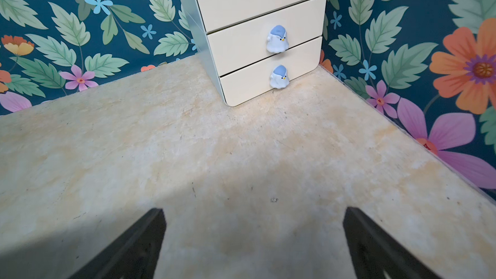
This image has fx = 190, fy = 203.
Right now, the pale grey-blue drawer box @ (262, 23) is 0.202 meters from the gripper tips.
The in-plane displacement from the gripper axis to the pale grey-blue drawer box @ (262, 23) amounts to 0.017 meters right and 0.077 meters up.
